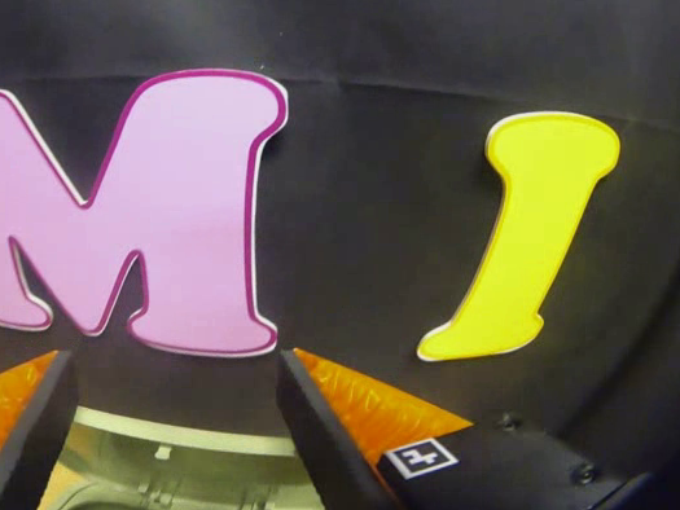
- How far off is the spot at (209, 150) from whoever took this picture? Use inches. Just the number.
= 11.2
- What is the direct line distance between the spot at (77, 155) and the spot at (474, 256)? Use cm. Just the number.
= 35.6
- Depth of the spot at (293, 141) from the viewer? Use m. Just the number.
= 0.293
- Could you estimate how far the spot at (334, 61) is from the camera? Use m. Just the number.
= 0.271
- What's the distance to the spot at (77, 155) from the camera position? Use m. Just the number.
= 0.271
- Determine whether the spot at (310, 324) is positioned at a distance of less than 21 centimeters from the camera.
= no
